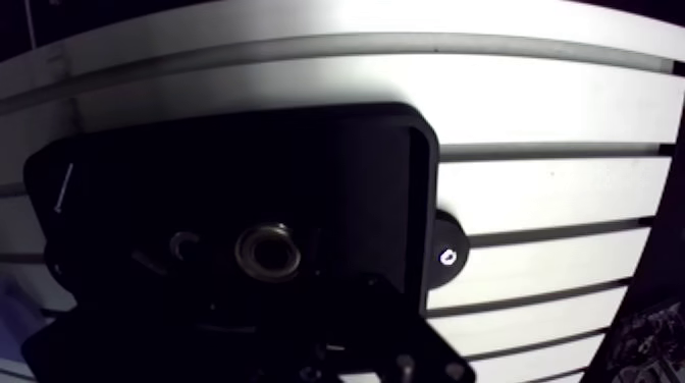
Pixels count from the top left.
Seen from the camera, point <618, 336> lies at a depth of 1.60 meters.
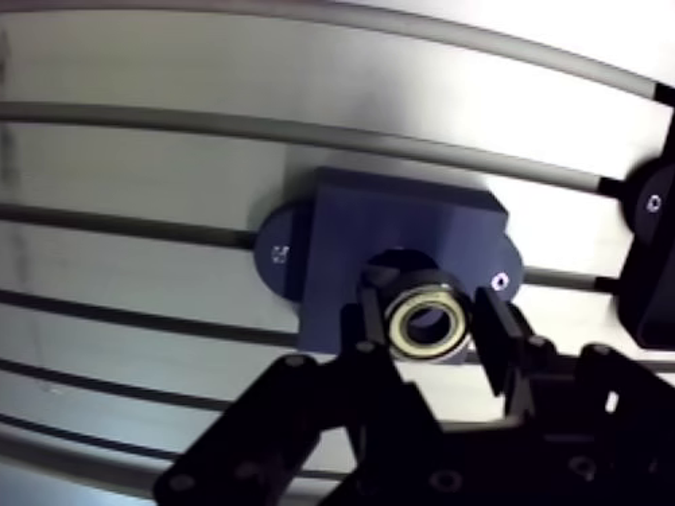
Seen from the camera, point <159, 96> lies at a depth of 0.19 meters.
